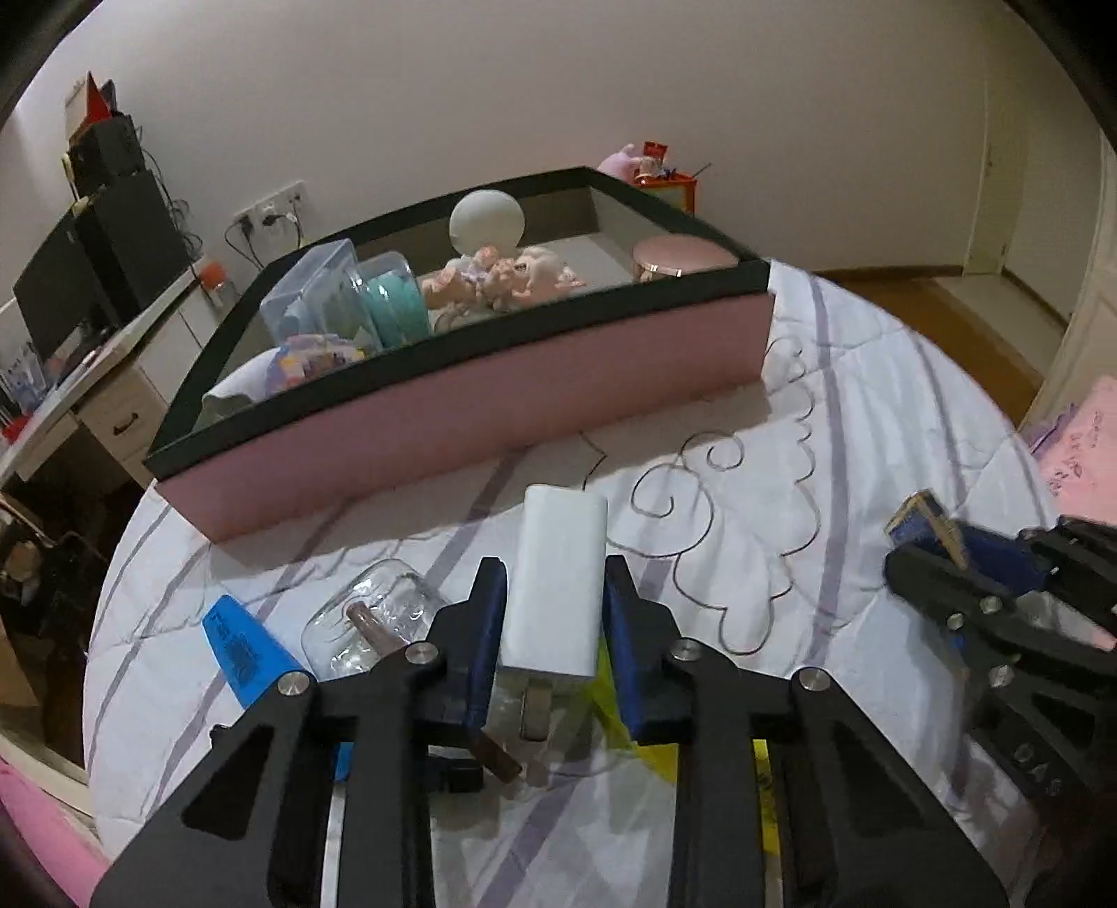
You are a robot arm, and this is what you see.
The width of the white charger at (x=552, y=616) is 2.1 centimeters.
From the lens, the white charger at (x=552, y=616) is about 9.1 centimeters away.
